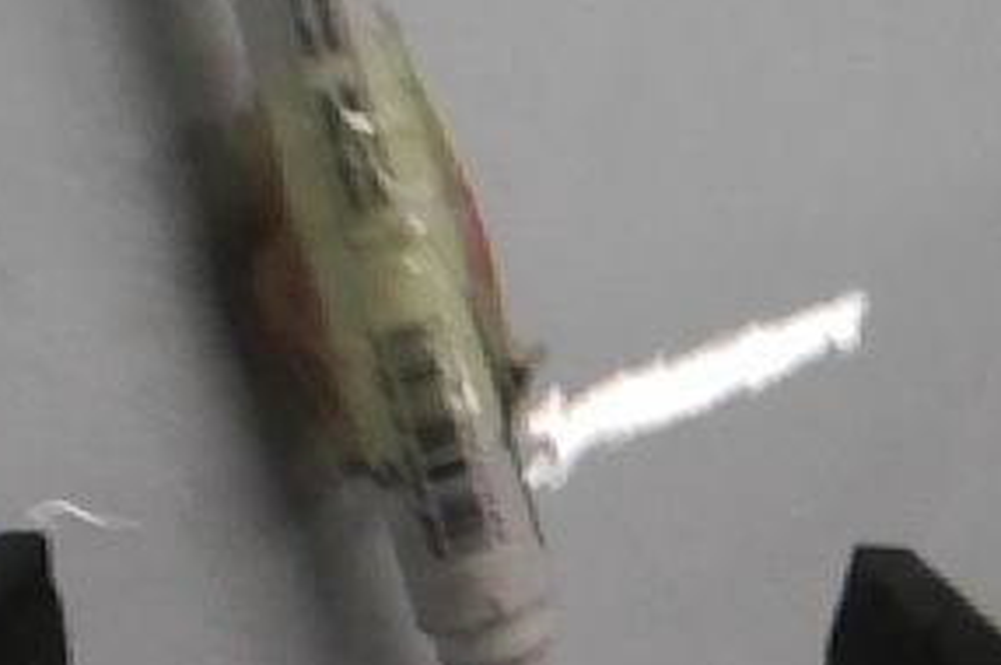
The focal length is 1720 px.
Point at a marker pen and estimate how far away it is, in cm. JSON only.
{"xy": [421, 362], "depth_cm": 17.1}
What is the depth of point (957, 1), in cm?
25.5
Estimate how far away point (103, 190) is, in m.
0.180
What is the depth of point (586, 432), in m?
0.205
